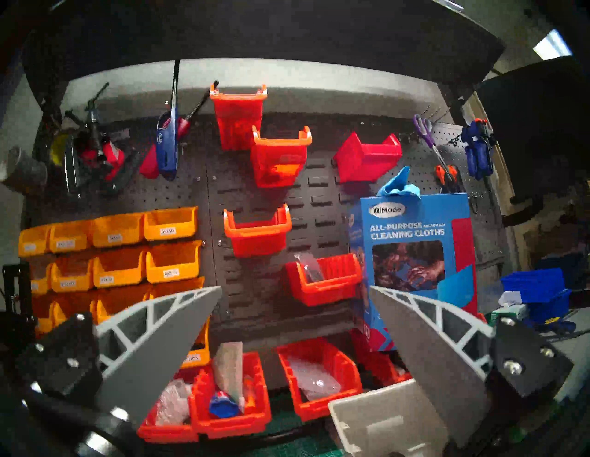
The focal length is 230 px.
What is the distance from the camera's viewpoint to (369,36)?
54.4cm

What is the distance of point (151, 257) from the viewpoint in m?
0.388

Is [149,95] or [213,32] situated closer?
[213,32]

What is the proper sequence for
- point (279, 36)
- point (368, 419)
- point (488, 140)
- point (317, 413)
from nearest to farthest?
point (368, 419), point (317, 413), point (279, 36), point (488, 140)

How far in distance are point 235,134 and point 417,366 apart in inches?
18.84

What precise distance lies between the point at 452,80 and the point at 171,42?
963 mm

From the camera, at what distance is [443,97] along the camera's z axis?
840 millimetres

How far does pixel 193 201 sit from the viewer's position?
48.6cm

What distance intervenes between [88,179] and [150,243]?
6.40 inches

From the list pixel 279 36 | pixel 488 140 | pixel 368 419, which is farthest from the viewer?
pixel 488 140

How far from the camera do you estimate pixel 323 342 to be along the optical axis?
1.429 ft

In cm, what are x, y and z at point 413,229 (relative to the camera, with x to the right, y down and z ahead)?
(18.3, 0.0, 33.4)

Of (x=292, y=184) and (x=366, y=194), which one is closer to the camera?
(x=292, y=184)

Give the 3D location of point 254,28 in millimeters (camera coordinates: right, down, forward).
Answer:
(-102, -506, 486)

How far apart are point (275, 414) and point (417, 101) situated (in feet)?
3.872

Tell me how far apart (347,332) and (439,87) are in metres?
1.047

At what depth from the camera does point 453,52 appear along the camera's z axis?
0.583m

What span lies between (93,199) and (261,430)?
22.12 inches

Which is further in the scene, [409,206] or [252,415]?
[409,206]

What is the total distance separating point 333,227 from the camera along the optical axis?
544mm

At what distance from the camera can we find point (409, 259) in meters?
0.329

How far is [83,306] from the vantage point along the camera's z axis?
343 millimetres

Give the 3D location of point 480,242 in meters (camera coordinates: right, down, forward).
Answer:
(0.601, 0.041, 0.650)
